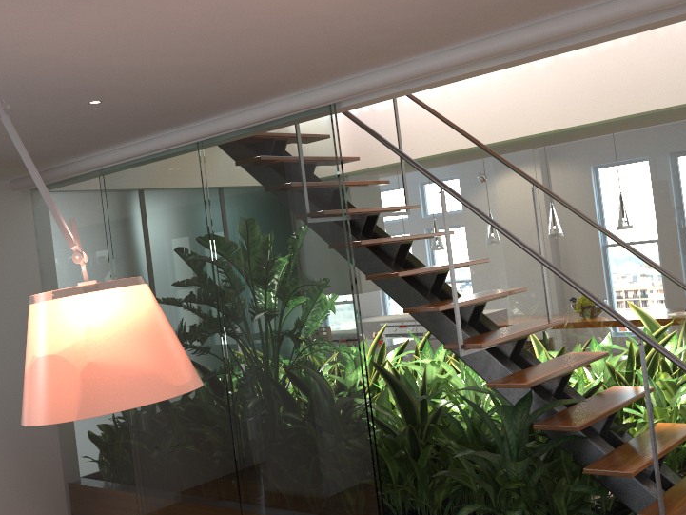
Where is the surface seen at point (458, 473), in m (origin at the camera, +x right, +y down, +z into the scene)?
(0.49, 0.92, 3.59)

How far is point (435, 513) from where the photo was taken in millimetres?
3749

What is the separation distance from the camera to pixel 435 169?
6326mm

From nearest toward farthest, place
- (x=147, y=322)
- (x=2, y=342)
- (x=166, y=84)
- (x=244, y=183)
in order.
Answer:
(x=147, y=322), (x=166, y=84), (x=244, y=183), (x=2, y=342)

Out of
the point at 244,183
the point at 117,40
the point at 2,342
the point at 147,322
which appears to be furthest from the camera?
the point at 2,342

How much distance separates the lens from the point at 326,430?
12.6ft

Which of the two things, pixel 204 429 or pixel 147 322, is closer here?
pixel 147 322

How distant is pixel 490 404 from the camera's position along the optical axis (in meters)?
5.04

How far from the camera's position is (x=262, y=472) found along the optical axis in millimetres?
4163

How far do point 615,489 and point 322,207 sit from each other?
1713mm

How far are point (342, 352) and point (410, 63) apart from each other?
1.30 metres

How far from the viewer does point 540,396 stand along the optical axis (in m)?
3.66

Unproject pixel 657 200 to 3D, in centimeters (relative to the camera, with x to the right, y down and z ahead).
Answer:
(197, -36, 521)

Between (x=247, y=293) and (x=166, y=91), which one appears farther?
(x=247, y=293)

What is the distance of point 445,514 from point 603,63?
3.00m

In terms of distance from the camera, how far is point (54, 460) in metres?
5.48

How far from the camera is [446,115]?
19.8 ft

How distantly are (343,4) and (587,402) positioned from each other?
2157 mm

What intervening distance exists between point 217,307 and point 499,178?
8.37 feet

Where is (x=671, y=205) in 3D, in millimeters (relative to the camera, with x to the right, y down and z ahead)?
(2033, -324, 5159)

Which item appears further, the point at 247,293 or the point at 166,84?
the point at 247,293

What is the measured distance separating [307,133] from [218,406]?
151 cm

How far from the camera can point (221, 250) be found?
4230 millimetres
